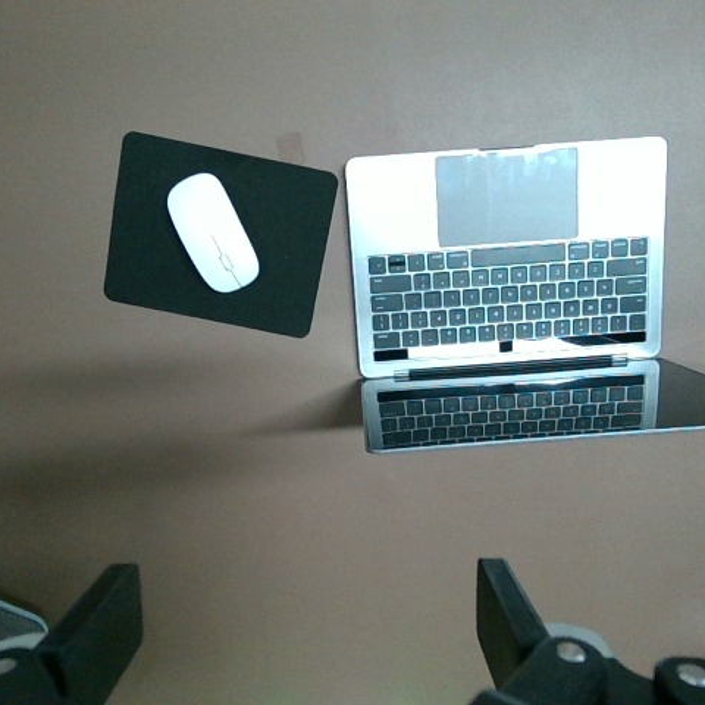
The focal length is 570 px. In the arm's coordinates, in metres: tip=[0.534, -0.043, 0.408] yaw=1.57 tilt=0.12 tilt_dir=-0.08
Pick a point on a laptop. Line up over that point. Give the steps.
Laptop: at (508, 265)
Where the gripper would land: (341, 338)
Gap right in the picture ≈ 0.164 m
Gap up in the picture ≈ 0.068 m
Picture right, in the arm's axes = (cos(yaw), sin(yaw)) = (cos(1.57), sin(1.57)) = (0.001, 1.000)
Picture up, in the arm's axes = (-sin(yaw), cos(yaw)) = (-1.000, 0.001)
Move = gap right × picture right + gap up × picture up = 0.164 × (0.001, 1.000) + 0.068 × (-1.000, 0.001) = (-0.068, 0.164) m
New position = tip + move = (0.534, -0.043) + (-0.068, 0.164) = (0.466, 0.121) m
Distance to move = √((-0.068)² + 0.164²) = 0.178 m
Lined up to begin with (within 0.02 m)? 0.178 ≥ 0.02, so no
